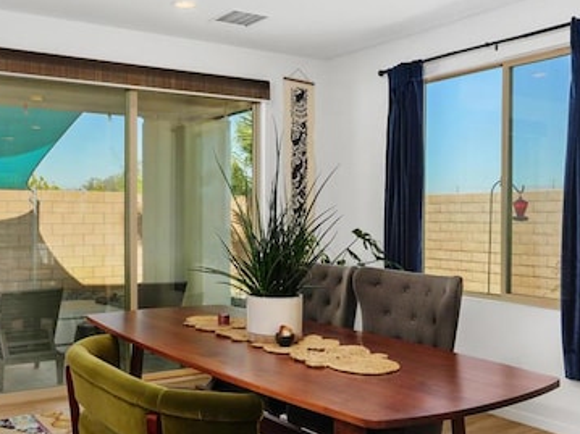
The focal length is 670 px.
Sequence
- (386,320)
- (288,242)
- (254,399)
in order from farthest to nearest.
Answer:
(386,320) > (288,242) > (254,399)

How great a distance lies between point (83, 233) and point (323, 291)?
199 cm

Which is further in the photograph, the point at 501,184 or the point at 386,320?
the point at 501,184

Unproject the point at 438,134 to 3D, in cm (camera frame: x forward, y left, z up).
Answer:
(508, -108, 61)

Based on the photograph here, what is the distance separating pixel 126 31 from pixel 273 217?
260 centimetres

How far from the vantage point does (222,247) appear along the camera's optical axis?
18.0 ft

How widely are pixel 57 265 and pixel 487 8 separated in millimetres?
3372

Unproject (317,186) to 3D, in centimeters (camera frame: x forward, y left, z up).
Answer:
(588, -23, 27)

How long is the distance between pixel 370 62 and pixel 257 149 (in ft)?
3.78

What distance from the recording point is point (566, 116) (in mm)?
4228

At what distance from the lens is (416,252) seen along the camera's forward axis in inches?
195

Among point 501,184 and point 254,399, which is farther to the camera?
point 501,184

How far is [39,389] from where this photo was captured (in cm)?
446

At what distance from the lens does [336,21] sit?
15.5 ft

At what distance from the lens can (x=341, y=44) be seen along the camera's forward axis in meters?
5.40

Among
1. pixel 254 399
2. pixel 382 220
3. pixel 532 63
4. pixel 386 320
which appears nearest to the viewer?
pixel 254 399

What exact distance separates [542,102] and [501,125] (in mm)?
311

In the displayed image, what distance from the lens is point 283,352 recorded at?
2.56 m

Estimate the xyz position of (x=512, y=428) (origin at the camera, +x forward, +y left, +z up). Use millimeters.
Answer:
(4301, -1335, -1280)

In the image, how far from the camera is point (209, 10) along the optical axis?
14.3 ft

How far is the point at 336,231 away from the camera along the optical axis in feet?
19.0

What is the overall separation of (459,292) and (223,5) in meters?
2.42
